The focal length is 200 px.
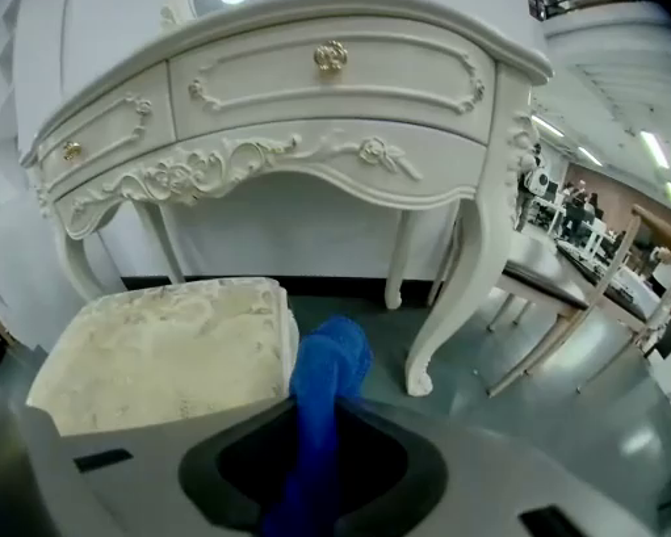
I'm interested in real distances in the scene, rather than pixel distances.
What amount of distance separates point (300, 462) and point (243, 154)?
28.8cm

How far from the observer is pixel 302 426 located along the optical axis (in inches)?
3.05

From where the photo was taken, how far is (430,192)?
8.72 inches

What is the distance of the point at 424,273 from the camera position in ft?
2.720

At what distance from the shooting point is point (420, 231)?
73.1 centimetres

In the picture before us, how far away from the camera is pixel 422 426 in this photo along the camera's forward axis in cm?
6.0

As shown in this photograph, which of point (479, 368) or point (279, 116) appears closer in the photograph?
point (279, 116)

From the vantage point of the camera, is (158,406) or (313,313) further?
(313,313)

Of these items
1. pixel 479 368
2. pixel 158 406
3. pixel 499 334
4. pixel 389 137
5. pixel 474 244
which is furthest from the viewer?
pixel 499 334

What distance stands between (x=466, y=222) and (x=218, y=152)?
369 mm

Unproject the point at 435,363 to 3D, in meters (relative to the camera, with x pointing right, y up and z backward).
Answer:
(0.345, -0.309, -0.594)

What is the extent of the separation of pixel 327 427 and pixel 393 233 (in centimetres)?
72.6

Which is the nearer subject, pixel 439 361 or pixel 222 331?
pixel 222 331

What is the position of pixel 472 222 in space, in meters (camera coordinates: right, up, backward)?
(0.210, 0.075, -0.281)

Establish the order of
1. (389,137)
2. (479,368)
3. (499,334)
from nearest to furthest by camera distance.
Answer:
(389,137) < (479,368) < (499,334)

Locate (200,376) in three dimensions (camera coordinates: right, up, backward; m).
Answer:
(-0.104, -0.081, -0.119)

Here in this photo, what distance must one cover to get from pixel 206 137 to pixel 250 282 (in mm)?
195

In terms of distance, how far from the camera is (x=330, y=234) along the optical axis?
73.5cm

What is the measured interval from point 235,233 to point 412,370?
0.756 m

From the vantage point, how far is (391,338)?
0.691 m

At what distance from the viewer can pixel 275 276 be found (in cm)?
81.7

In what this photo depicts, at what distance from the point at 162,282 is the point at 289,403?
3.720 ft

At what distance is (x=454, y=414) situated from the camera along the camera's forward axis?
17.74 inches
